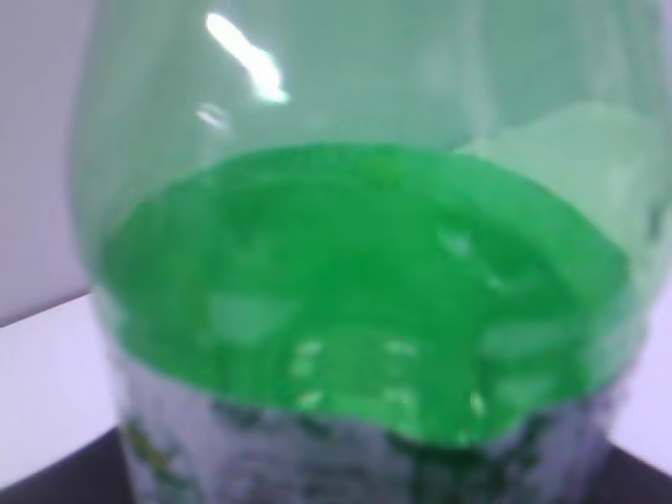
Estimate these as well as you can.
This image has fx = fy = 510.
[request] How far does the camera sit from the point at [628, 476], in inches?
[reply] About 3 inches from the camera.
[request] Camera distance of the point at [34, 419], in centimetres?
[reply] Roughly 20 centimetres.
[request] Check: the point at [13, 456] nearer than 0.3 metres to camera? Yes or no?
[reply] Yes
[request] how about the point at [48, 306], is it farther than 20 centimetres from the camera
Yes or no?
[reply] Yes
